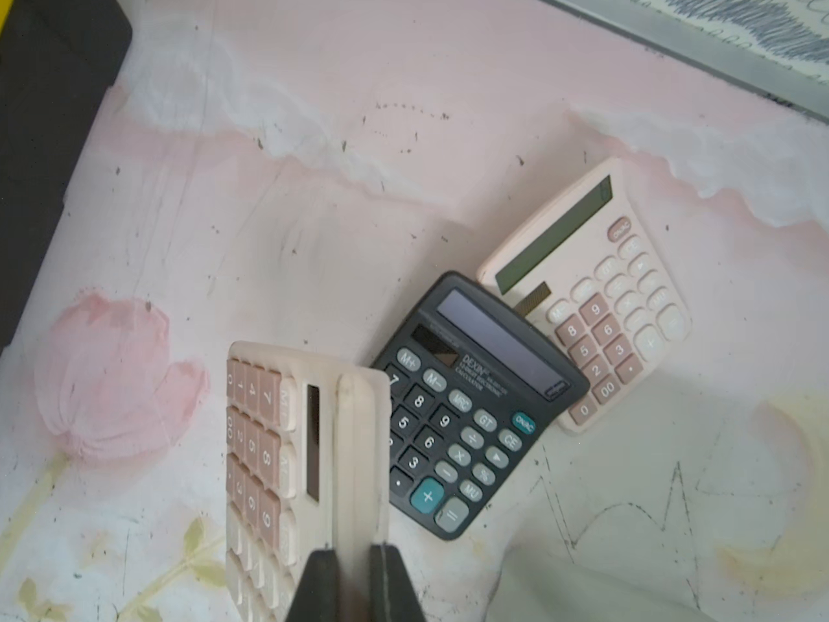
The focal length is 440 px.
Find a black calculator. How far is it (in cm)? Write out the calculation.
Position in the image: (483, 381)
Opposite edges: (386, 346), (518, 463)
Apparent span = √((518 - 386)² + (463 - 346)²) = 176 px
True span ≈ 11.8 cm
Distance = focal length × true span / apparent span = 440 × 11.8 / 176 = 29.5 cm
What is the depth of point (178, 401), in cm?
29.8
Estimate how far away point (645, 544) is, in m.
0.331
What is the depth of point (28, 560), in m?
0.293
